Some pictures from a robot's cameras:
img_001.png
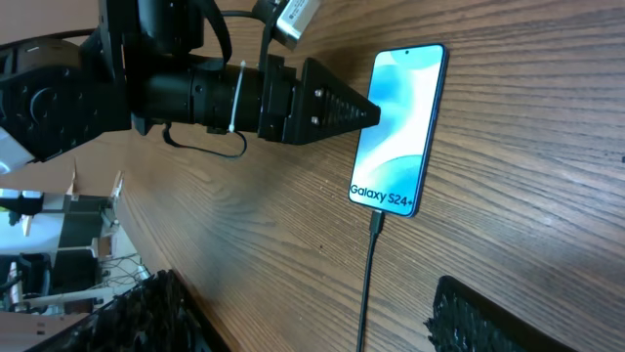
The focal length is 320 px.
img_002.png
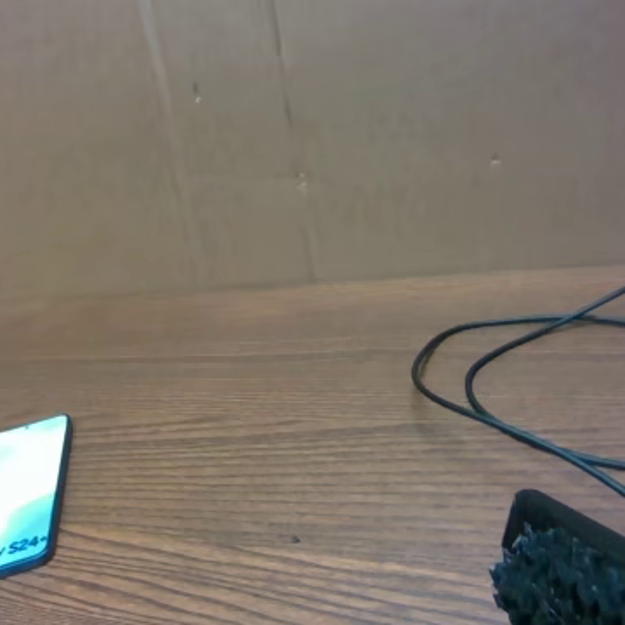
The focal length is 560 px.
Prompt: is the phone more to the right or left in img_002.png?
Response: Left

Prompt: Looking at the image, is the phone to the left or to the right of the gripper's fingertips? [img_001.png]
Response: Right

